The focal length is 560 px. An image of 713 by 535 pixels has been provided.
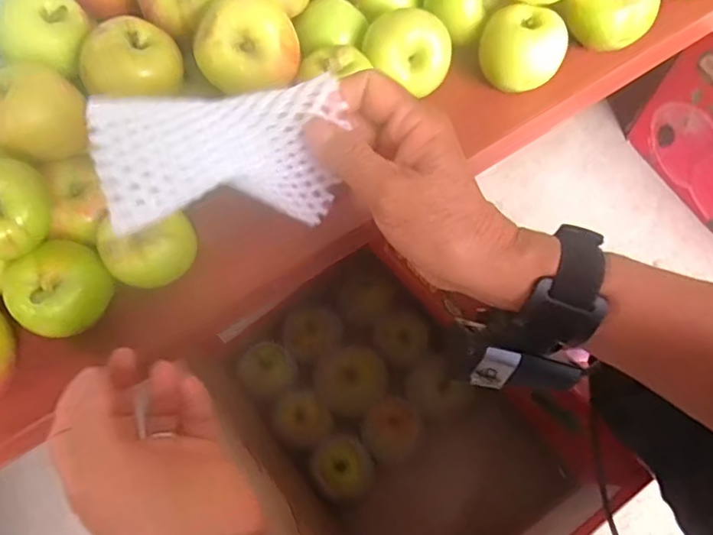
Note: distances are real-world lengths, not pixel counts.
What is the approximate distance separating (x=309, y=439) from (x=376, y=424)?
0.280 ft

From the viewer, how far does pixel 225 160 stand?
10.01 inches

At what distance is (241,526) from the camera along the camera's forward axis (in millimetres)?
233

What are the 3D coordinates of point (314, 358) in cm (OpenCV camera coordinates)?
(-5.6, 11.9, 72.7)

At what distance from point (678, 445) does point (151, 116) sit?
34.2 cm

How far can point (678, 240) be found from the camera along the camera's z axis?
0.833m

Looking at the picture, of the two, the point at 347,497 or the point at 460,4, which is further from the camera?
the point at 347,497

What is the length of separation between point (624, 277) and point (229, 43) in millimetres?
271

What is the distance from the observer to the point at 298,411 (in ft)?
2.275

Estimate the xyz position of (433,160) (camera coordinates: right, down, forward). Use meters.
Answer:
(0.035, -0.049, 0.255)

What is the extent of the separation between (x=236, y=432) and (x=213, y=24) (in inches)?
17.83

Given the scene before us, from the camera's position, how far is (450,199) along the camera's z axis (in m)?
0.252

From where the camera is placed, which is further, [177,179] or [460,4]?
[460,4]

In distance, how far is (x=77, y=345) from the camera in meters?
0.382

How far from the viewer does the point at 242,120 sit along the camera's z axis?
263 millimetres

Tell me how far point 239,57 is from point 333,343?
0.450 meters

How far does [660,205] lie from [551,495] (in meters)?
0.478

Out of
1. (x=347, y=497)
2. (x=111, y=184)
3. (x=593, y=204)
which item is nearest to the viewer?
(x=111, y=184)

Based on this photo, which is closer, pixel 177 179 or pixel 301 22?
pixel 177 179

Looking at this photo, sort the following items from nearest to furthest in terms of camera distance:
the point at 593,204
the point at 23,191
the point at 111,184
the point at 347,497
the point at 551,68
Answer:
1. the point at 111,184
2. the point at 23,191
3. the point at 551,68
4. the point at 347,497
5. the point at 593,204

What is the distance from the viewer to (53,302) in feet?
1.119

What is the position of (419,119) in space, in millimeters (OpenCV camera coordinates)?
(30, -69, 260)

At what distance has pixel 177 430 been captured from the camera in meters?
0.294
